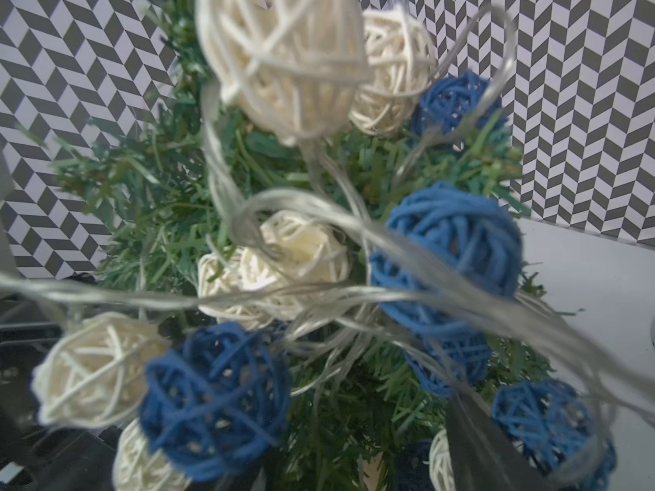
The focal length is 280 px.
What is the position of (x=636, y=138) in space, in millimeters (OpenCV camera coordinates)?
(448, -145, 389)

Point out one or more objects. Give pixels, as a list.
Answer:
- string light [282, 62]

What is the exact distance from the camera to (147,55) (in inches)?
17.81

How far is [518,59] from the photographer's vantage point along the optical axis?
47.4cm

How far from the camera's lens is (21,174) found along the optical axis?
44.3cm

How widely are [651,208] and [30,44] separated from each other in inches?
36.62

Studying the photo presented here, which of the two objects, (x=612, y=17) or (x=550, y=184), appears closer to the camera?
(x=612, y=17)

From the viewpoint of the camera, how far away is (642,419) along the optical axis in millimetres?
257

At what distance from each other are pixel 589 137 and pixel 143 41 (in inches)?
28.38

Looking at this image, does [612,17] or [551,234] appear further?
[551,234]

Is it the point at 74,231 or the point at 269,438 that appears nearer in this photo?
the point at 269,438

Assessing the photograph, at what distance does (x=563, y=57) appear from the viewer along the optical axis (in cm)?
42.0

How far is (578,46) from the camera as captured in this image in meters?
0.40

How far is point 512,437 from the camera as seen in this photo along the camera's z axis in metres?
0.08

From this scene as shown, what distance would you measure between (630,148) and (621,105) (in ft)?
0.20

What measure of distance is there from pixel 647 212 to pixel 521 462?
0.58m

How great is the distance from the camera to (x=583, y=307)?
15.10 inches

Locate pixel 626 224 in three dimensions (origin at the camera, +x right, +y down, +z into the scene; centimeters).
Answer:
(49.5, -3.2, 44.3)
